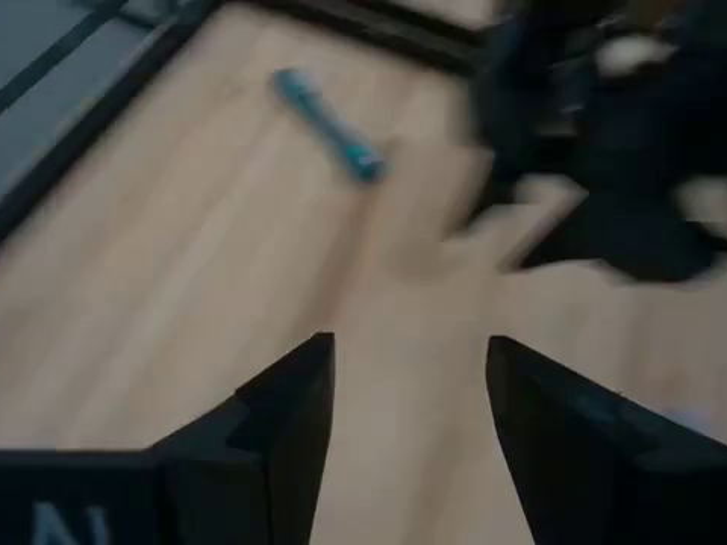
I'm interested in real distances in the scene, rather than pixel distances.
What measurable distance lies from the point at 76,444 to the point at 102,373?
52mm

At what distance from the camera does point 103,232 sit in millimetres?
426

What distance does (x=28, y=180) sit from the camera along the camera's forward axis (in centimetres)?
42.5

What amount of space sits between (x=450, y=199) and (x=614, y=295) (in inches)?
6.98

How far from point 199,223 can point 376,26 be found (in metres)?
0.32

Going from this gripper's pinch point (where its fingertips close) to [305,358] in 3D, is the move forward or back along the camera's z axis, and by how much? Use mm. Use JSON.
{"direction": "back", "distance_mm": 18}

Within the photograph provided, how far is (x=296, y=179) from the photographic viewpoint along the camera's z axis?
47.3 centimetres

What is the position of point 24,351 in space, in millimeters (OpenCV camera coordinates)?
(-256, 60, 373)

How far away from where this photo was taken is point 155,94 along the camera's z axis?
50.6 cm

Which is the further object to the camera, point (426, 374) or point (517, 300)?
point (517, 300)

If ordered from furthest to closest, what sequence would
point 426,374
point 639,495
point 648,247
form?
point 426,374, point 648,247, point 639,495

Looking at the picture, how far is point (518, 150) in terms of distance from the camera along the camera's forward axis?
25.2cm

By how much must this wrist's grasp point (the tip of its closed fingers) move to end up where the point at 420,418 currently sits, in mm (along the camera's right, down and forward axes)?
(32, 93, 269)

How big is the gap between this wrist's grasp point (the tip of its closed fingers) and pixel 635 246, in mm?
178

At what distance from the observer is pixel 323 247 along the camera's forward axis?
1.444ft

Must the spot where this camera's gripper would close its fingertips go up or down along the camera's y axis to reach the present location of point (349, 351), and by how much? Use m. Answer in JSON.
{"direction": "down", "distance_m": 0.044}

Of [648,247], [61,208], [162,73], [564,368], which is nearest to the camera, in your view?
[564,368]

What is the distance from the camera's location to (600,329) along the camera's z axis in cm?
42.9

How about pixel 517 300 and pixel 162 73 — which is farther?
pixel 162 73

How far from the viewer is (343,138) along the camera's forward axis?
48.7 cm

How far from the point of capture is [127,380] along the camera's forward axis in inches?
14.56

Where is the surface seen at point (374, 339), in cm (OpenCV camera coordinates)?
(1.0, 5.6, 40.4)

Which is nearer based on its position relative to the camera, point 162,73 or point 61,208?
point 61,208

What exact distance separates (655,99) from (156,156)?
412 mm

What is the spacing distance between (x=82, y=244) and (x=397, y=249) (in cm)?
27.1

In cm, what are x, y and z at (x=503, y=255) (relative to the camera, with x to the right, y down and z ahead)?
(13.1, -1.6, 45.5)

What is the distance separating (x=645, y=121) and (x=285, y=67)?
0.41 meters
